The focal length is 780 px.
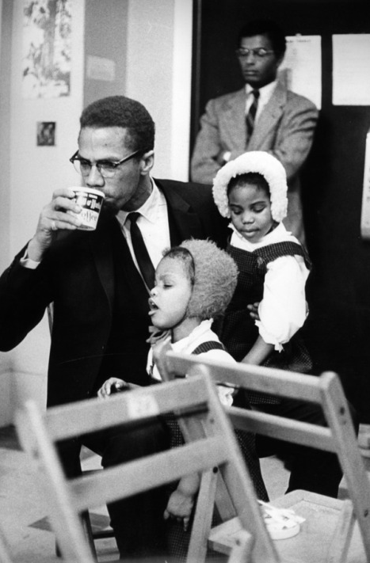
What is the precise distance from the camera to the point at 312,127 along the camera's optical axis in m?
3.73

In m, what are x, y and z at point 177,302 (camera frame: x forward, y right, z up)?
(2.28, -0.02, -0.06)

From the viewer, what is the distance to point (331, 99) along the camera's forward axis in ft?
12.2

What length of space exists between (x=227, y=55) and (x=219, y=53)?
1.6 inches

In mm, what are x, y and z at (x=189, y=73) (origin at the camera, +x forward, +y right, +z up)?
(3787, 23, 1007)

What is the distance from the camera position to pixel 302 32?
3.69 m

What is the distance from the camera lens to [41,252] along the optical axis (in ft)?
7.68

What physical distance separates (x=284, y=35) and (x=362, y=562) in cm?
267

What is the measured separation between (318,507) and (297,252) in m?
0.87

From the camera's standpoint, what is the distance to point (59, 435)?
128 cm

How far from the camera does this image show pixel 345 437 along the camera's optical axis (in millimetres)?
1522

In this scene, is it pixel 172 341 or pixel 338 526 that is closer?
pixel 338 526

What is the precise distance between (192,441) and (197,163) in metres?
2.33

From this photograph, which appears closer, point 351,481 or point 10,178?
point 351,481

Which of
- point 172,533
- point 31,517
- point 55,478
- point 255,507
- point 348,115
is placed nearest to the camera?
point 55,478

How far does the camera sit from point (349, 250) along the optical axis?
3753 mm

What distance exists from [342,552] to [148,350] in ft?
3.27

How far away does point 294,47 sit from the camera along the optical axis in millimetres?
3701

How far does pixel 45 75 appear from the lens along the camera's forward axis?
12.4ft

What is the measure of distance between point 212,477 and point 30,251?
0.95 metres

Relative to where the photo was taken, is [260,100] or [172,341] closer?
[172,341]

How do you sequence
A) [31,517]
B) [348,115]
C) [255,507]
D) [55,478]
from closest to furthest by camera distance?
[55,478] < [255,507] < [31,517] < [348,115]

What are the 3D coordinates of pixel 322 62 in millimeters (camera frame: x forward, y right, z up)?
(3698, 648, 1033)
